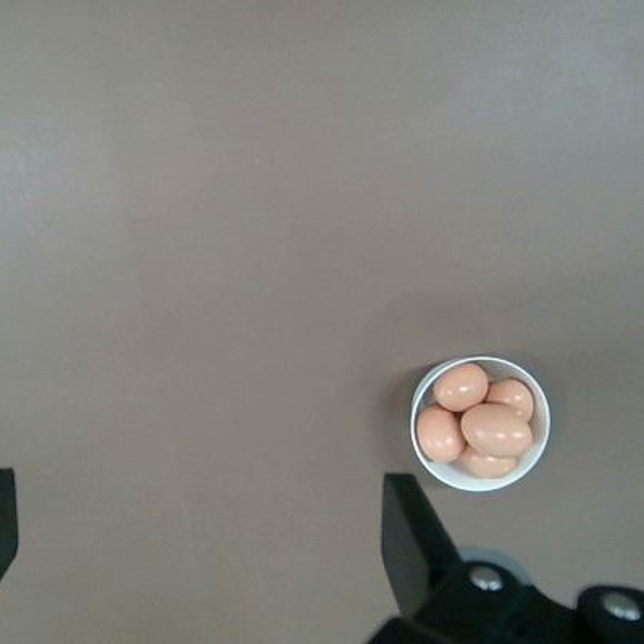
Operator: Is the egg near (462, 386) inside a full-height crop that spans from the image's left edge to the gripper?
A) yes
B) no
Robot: B
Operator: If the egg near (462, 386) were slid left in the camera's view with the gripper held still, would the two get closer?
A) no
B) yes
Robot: B
